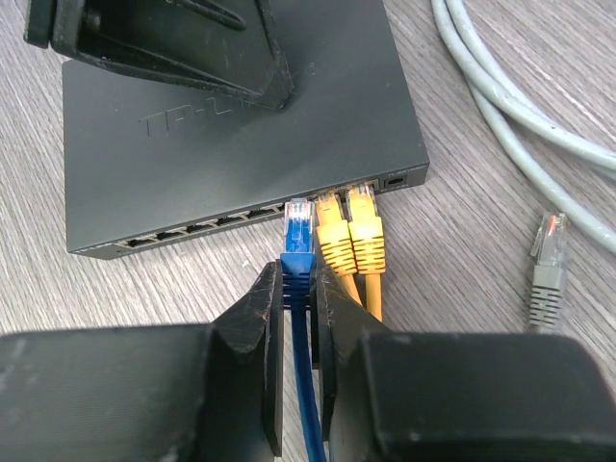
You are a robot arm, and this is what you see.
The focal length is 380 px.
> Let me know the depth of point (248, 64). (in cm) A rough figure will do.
Depth: 13 centimetres.
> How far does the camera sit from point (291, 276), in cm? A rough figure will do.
Roughly 14 centimetres.
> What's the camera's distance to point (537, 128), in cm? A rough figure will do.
Maybe 15 centimetres.
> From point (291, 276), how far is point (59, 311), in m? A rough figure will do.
~0.13 metres
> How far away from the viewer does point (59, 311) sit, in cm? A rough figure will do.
Roughly 19 centimetres from the viewpoint.
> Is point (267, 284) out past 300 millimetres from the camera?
No
